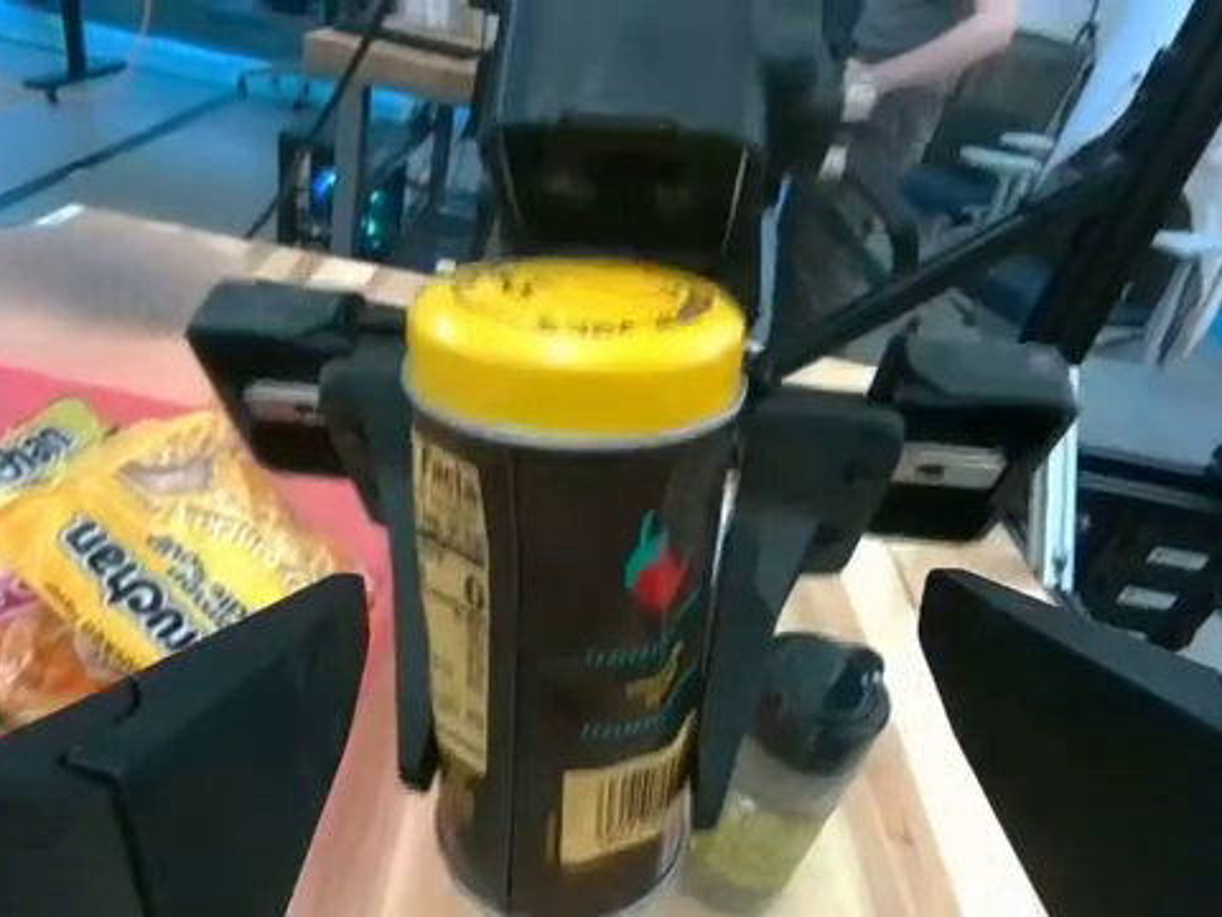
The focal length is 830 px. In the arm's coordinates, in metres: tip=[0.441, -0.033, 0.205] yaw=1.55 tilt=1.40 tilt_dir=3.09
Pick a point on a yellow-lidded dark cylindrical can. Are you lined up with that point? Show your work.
Yellow-lidded dark cylindrical can: at (574, 574)
Spot straight below the gripper: (590, 834)
Offset right in the picture ~ -0.011 m
Offset up in the picture ~ 0.006 m
Picture right, in the arm's axes = (cos(yaw), sin(yaw)) = (cos(1.55), sin(1.55)) = (0.021, 1.000)
Picture up, in the arm's axes = (-sin(yaw), cos(yaw)) = (-1.000, 0.021)
Move = offset right * picture right + offset up * picture up = -0.011 * (0.021, 1.000) + 0.006 * (-1.000, 0.021) = (-0.006, -0.011) m
Target = tip + move = (0.441, -0.033) + (-0.006, -0.011) = (0.435, -0.044) m
Length of the move = sqrt((-0.006)**2 + (-0.011)**2) = 0.013 m
Lined up (within 0.02 m)? 0.013 < 0.02, so yes
